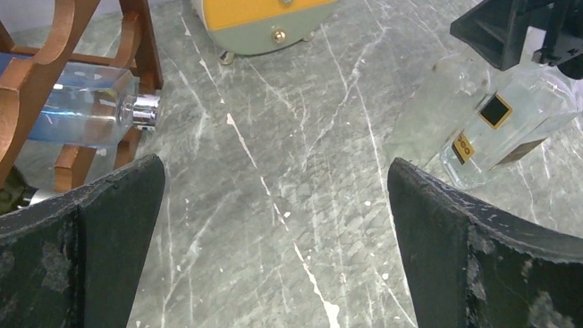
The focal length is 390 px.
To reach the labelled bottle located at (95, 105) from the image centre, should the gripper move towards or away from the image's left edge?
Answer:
towards
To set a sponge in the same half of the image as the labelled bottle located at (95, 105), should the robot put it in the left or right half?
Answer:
left
